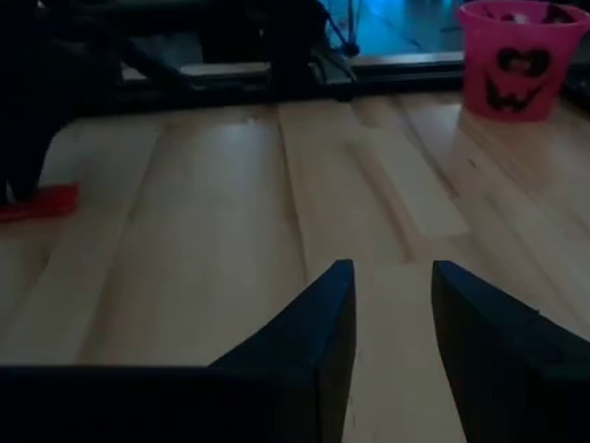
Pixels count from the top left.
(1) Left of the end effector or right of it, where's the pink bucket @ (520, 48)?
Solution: Right.
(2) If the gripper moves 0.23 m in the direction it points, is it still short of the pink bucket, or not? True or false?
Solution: True.
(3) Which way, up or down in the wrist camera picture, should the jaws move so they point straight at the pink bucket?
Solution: Up.
